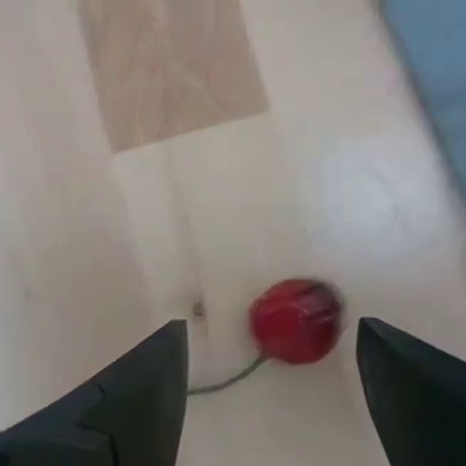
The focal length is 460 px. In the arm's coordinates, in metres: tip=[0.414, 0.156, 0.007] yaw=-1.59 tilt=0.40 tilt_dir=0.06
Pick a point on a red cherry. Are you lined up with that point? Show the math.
Red cherry: at (293, 321)
Going straight down, the gripper lands at: (272, 330)
Error right in the image ≈ 0.005 m
Error up in the image ≈ 0.002 m
Image right, in the arm's axes = (cos(yaw), sin(yaw)) = (cos(-1.59), sin(-1.59)) = (-0.019, -1.000)
Image up, in the arm's axes = (-sin(yaw), cos(yaw)) = (1.000, -0.019)
Move = error right × image right + error up × image up = 0.005 × (-0.019, -1.000) + 0.002 × (1.000, -0.019) = (0.002, -0.005) m
Goal = tip + move = (0.414, 0.156) + (0.002, -0.005) = (0.416, 0.151) m
Distance to move = √(0.002² + (-0.005)²) = 0.005 m
Lined up (within 0.02 m)? 0.005 < 0.02, so yes
